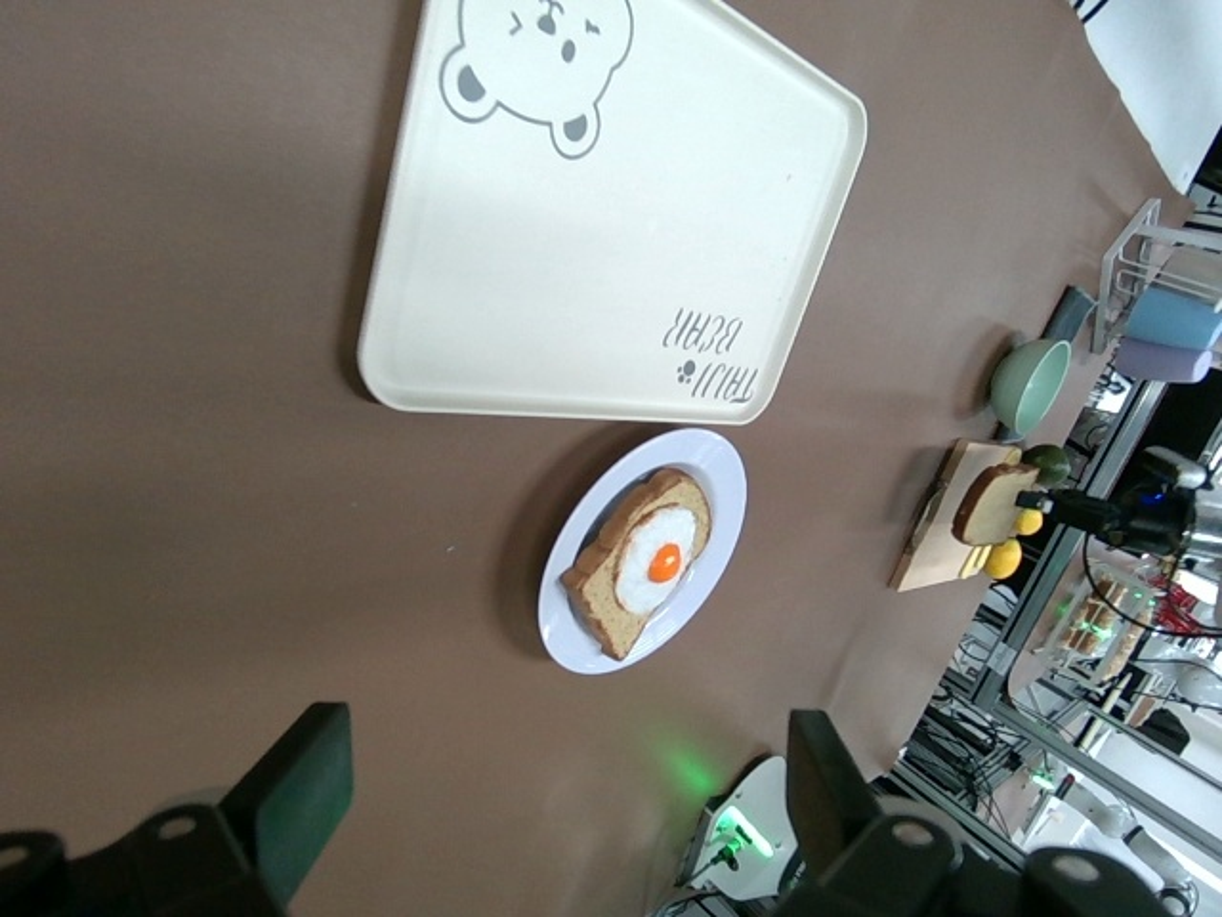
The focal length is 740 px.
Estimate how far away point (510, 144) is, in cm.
39.6
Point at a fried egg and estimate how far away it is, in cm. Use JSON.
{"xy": [655, 558], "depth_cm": 56.1}
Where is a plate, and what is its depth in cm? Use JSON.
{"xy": [701, 453], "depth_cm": 58.6}
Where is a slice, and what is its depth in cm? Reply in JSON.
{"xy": [608, 572], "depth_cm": 54.0}
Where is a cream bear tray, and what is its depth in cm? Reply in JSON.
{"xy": [621, 180], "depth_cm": 45.3}
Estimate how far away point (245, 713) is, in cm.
43.8
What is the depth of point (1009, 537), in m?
1.260
